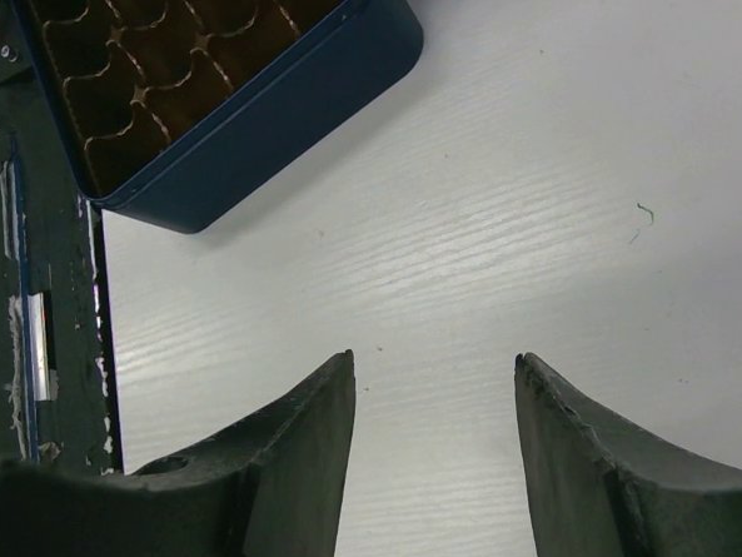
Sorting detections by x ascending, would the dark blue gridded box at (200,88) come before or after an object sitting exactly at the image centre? Before
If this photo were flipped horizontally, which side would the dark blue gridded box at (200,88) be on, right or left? Right
